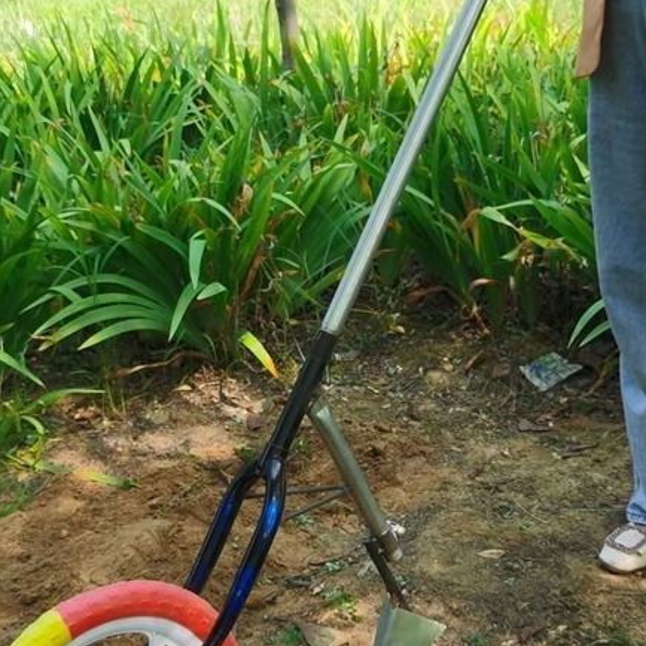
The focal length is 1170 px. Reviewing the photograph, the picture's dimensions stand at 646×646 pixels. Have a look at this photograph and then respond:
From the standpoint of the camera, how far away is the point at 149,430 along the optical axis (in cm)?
290

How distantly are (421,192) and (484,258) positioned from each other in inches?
11.5

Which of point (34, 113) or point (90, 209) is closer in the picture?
point (90, 209)

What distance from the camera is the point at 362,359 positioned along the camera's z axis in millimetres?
3188

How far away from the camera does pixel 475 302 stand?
3182 millimetres

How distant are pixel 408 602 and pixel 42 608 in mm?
722

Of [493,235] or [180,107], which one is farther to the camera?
[180,107]

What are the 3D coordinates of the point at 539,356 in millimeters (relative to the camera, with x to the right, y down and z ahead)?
(568, 88, 3056)

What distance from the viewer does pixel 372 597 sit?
7.45 feet

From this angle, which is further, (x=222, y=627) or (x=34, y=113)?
(x=34, y=113)

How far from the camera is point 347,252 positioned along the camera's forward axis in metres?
3.25

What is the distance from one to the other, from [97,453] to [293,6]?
7.08 feet

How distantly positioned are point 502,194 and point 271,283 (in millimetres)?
663

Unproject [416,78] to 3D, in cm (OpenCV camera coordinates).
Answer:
(31, -81, 388)

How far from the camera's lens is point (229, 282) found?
3008 mm

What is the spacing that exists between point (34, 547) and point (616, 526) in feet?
3.98

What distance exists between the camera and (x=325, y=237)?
10.5ft

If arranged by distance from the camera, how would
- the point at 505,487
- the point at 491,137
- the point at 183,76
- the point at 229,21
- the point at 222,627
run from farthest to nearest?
the point at 229,21 > the point at 183,76 > the point at 491,137 > the point at 505,487 > the point at 222,627

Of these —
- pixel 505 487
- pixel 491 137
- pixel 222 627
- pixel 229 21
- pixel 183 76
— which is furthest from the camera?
pixel 229 21

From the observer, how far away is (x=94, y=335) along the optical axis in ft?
9.59

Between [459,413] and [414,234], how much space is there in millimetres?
562

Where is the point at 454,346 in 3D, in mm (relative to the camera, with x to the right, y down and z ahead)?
(359, 63, 3183)

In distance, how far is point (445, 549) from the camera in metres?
2.40
